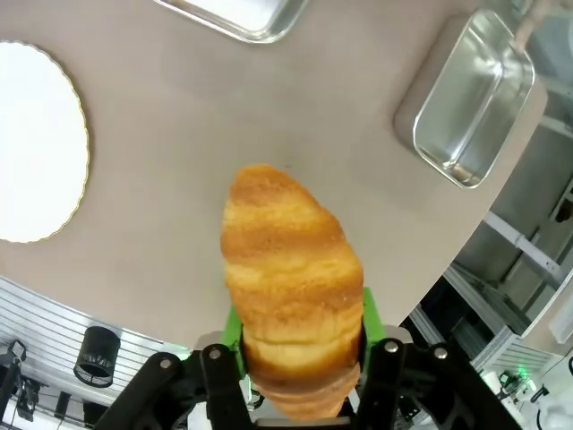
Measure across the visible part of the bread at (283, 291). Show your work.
True span ≈ 4.9 cm
Endpoints: (231, 298), (362, 282)
Span in pixels = sqrt((362 - 231)^2 + (298 - 282)^2) = 132 px
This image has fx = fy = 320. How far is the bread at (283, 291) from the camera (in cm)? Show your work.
Depth = focal length * true span / span in pixels = 320 * 4.9 / 132 = 11.9 cm
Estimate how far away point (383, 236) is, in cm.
39.6
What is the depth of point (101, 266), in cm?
33.7
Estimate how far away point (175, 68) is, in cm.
25.9
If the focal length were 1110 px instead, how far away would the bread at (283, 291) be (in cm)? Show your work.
Depth = focal length * true span / span in pixels = 1110 * 4.9 / 132 = 41.2 cm
